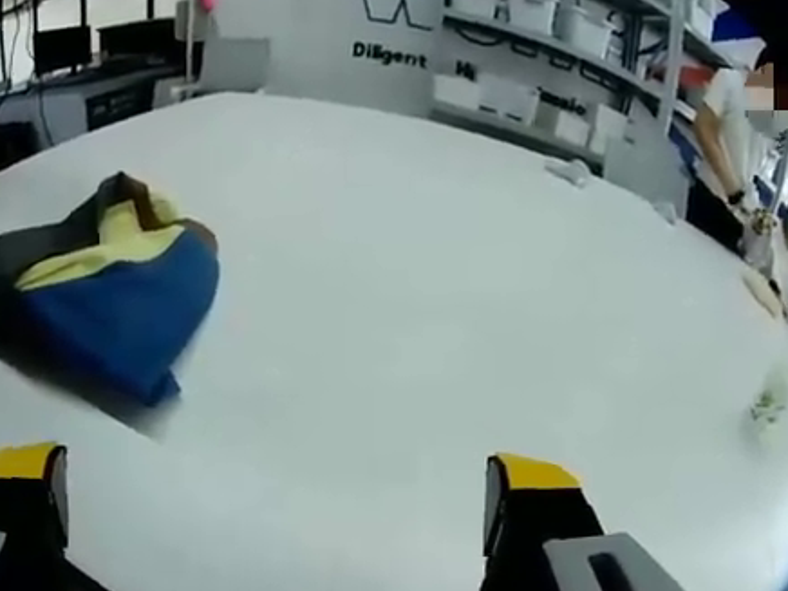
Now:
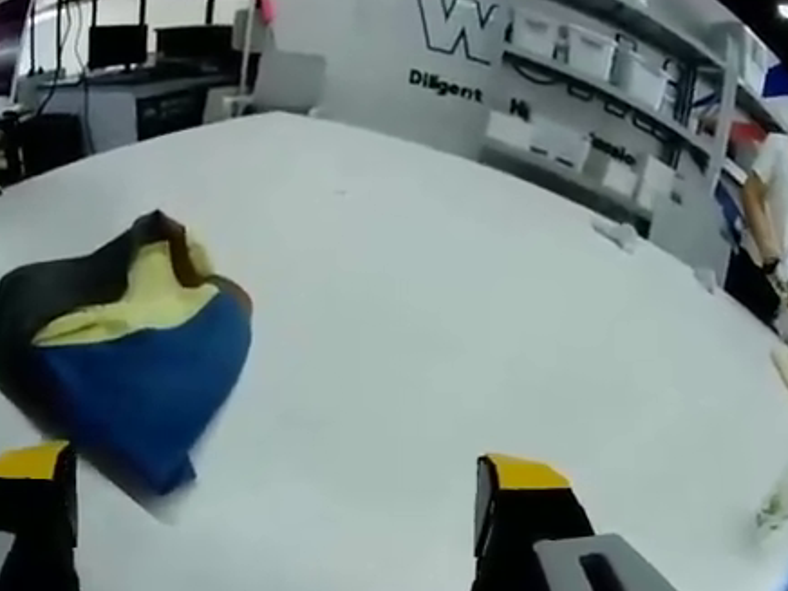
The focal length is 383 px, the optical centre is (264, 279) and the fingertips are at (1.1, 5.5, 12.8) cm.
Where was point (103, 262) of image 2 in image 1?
[74, 225]
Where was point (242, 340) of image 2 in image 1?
[211, 273]
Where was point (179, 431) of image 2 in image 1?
[161, 350]
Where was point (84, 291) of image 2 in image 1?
[59, 245]
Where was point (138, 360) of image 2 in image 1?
[118, 291]
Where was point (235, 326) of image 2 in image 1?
[204, 260]
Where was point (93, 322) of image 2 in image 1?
[72, 261]
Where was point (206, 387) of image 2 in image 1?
[183, 312]
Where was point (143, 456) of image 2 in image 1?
[127, 375]
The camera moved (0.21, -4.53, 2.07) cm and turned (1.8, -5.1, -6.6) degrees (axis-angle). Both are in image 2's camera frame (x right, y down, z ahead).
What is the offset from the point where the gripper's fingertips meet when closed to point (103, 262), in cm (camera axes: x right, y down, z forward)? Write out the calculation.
Match in image 1: (74, 225)
Lens distortion: too large to triangulate
Depth by eye ≈ 32.8 cm
Right of the camera ≈ -14.7 cm
Down from the camera ≈ -1.5 cm
Offset = (right, down, depth) - fingertips = (-14.7, -1.5, 32.8) - (1.1, 5.5, 12.8) = (-15.8, -7.0, 20.0) cm
Is that point where the fingertips would close? no
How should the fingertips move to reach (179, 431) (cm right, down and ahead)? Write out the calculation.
Match in image 1: (161, 350)
Lens distortion: too large to triangulate
Depth by eye ≈ 20.6 cm
Right of the camera ≈ -4.9 cm
Down from the camera ≈ 8.8 cm
Offset = (right, down, depth) - fingertips = (-4.9, 8.8, 20.6) - (1.1, 5.5, 12.8) = (-6.0, 3.3, 7.8) cm
Is that point where the fingertips would close? no
